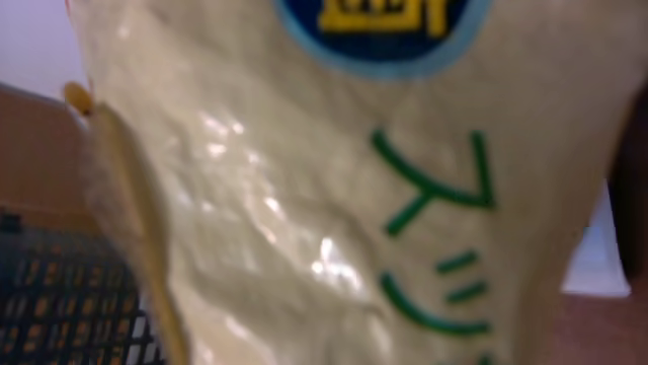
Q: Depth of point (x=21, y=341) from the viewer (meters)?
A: Close to 0.361 meters.
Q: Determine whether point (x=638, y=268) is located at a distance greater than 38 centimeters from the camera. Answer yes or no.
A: no
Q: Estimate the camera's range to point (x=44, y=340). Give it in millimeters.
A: About 374 millimeters.
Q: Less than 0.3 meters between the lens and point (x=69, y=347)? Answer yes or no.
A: no
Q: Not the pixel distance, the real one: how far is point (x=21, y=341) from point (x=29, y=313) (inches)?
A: Approximately 1.1 inches.
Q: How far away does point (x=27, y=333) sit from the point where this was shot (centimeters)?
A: Maybe 36.5 centimeters.
